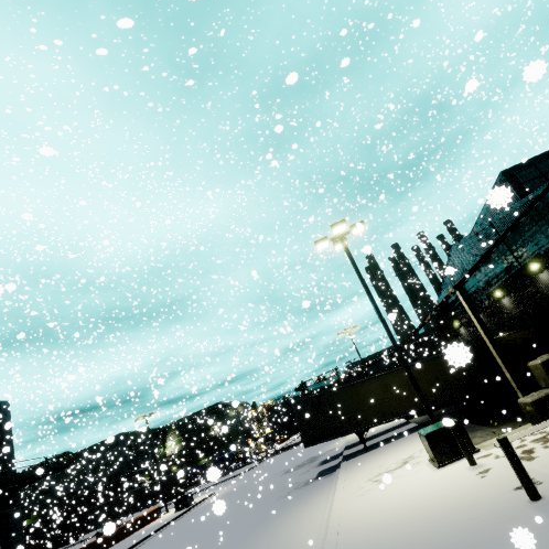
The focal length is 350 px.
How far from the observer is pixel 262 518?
16.0 m

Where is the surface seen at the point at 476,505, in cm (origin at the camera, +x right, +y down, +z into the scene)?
(434, 495, 717)

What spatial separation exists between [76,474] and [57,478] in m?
4.37

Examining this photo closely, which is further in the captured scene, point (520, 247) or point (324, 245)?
point (520, 247)

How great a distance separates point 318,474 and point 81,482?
7242 cm

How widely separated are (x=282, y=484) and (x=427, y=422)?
11.6 metres

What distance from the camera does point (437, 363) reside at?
68.1ft

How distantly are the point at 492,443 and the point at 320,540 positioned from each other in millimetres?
7049

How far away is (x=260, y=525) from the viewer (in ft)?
49.1

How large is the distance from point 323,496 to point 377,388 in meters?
7.67

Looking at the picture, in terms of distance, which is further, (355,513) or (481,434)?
(481,434)

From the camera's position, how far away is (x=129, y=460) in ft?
238

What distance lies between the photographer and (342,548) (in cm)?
803

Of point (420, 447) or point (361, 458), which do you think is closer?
point (420, 447)

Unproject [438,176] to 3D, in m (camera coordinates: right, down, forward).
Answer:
(4.91, -2.88, 10.38)

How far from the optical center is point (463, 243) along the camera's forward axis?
24706mm

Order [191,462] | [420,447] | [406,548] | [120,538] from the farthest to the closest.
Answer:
[191,462], [120,538], [420,447], [406,548]

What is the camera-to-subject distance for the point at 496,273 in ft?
72.5

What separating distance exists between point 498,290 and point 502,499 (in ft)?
61.8

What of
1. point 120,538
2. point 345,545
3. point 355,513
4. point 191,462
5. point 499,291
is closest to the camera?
point 345,545

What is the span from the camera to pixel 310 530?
11.3m

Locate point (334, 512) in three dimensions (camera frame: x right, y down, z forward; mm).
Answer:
(1963, 7683, 11038)

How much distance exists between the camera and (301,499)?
54.0 ft
